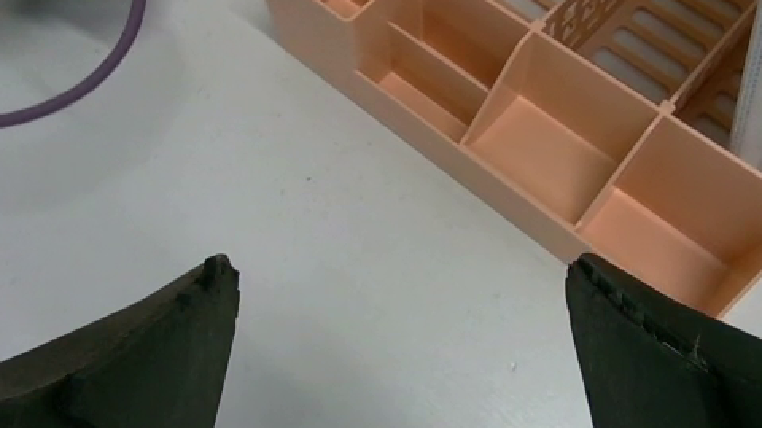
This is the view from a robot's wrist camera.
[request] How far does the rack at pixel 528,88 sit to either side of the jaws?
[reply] Right 7.5 cm.
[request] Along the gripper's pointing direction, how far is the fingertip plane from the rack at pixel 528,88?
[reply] 20.1 cm.
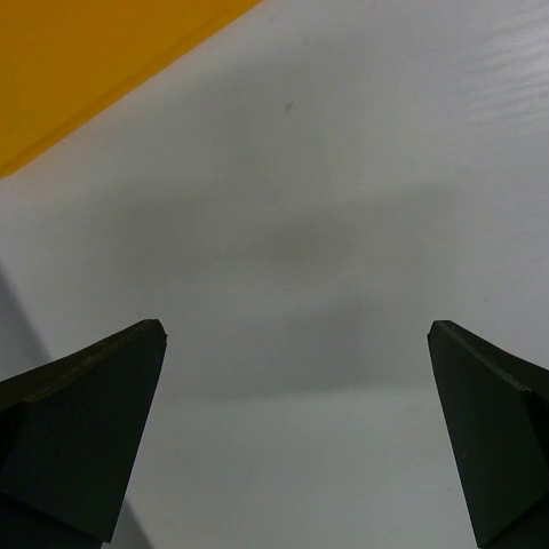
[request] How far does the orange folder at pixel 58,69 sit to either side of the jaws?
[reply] Left 10.5 cm.
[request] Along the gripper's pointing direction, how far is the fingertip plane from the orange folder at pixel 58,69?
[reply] 11.1 cm.
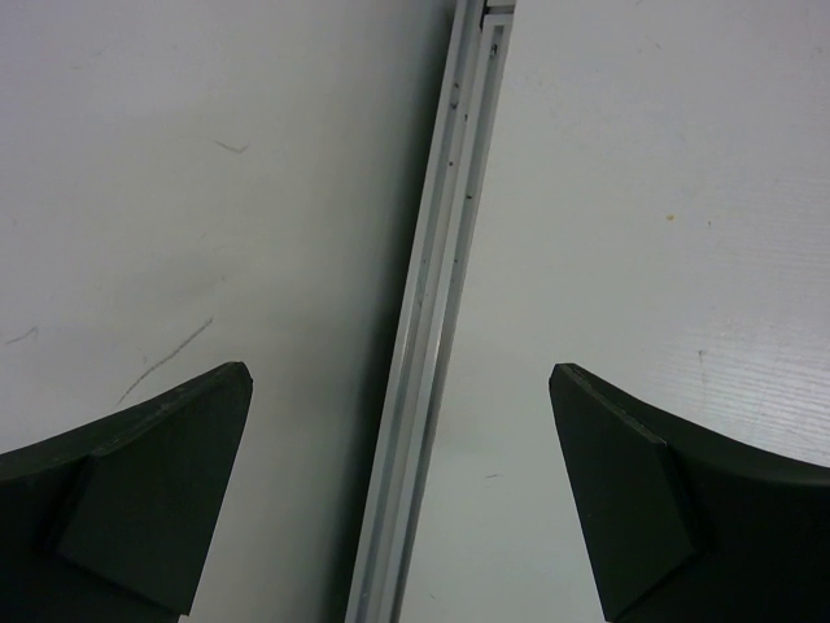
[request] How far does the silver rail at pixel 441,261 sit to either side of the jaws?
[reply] Right 2.7 cm.
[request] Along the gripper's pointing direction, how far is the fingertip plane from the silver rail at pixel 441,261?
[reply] 24.2 cm.
